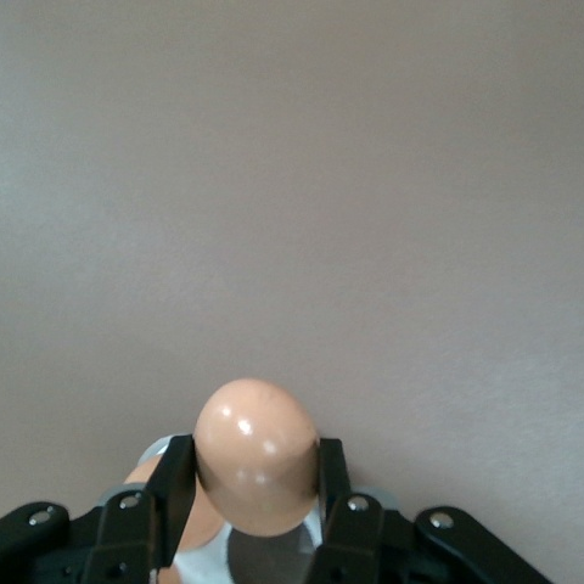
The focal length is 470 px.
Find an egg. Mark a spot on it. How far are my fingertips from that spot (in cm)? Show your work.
Where the fingertips would meet: at (259, 465), depth ≈ 16.4 cm
Egg: at (256, 437), depth ≈ 14.8 cm
Ahead = object depth - fingertip depth = 14.8 - 16.4 = -1.6 cm
Right of the fingertips ≈ 0.0 cm
Down from the fingertips ≈ -1.5 cm
Distance = sqrt(ahead^2 + right^2 + down^2) = sqrt((-1.6)^2 + 0.0^2 + (-1.5)^2) = 2.2 cm
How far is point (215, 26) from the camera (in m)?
0.36
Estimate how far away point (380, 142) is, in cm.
28.0
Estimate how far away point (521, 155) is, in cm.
25.0
